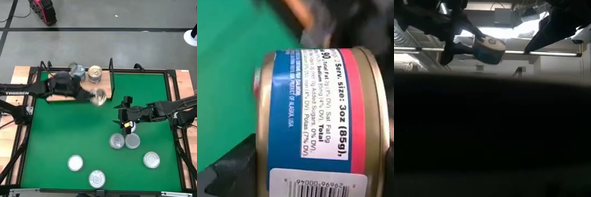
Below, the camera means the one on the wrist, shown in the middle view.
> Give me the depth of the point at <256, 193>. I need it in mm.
88 millimetres
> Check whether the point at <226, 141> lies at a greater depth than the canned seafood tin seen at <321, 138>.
Yes
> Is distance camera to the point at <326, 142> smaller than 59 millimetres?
No
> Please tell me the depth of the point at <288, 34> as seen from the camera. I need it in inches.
23.2 inches
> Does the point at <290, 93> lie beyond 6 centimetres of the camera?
Yes
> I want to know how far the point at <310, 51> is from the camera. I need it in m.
0.107 metres
